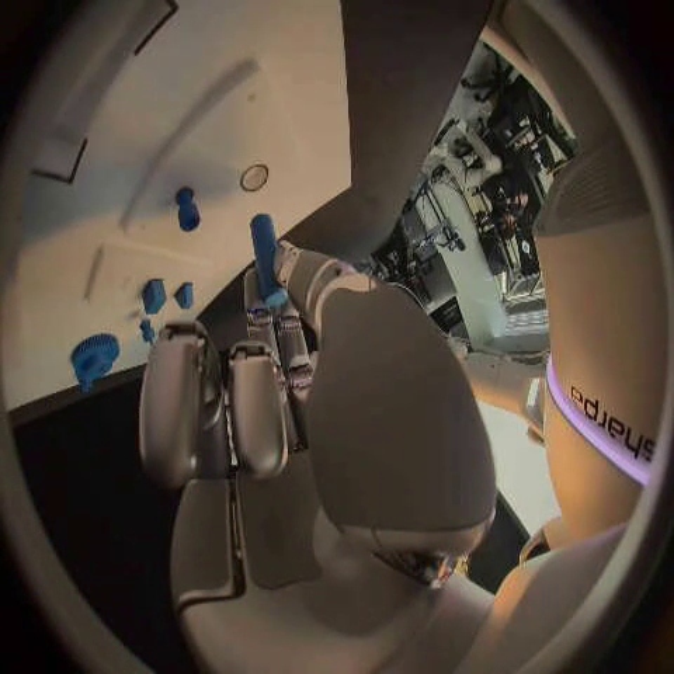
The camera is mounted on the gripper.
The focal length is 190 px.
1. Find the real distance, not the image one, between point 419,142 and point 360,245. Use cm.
approximately 28.3 centimeters
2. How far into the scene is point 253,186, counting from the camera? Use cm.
approximately 12.1 centimeters
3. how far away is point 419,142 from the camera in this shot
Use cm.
approximately 18.2 centimeters
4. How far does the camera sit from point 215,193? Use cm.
approximately 10.2 centimeters
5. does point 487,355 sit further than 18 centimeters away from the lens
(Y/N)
Y
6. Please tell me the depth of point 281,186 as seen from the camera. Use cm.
approximately 14.2 centimeters
